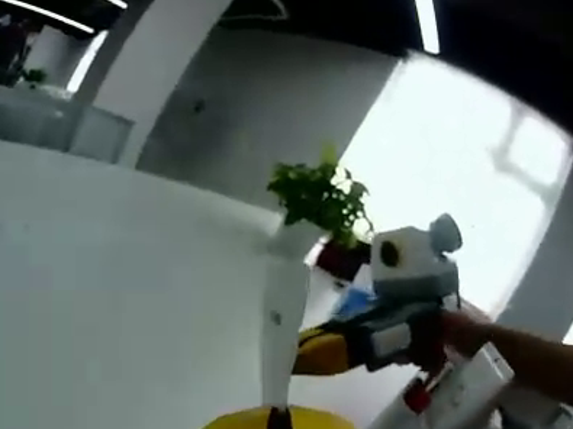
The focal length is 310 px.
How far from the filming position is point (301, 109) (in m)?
2.616

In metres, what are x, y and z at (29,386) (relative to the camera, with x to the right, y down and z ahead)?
(-0.186, 0.112, 0.136)

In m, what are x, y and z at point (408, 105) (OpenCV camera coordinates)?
(1.000, -0.944, 2.313)

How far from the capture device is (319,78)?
2.598 metres

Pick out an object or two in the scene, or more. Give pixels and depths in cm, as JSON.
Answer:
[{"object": "potted plant", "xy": [322, 202], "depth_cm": 97.5}]

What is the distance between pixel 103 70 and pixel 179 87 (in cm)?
114.8

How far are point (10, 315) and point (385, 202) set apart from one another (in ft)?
7.678

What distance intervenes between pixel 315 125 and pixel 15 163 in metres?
2.314

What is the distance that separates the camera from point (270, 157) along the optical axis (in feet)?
8.693

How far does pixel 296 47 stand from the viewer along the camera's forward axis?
2718 mm

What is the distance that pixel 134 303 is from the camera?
1.030ft

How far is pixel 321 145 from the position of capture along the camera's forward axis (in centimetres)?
251.5

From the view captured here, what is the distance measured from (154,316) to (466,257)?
7.376 feet

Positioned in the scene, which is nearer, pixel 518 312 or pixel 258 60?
pixel 518 312

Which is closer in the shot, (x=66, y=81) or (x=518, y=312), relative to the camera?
(x=518, y=312)

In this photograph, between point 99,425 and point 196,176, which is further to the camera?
point 196,176

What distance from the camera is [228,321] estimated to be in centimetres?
39.0

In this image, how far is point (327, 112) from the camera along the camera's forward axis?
8.319 ft
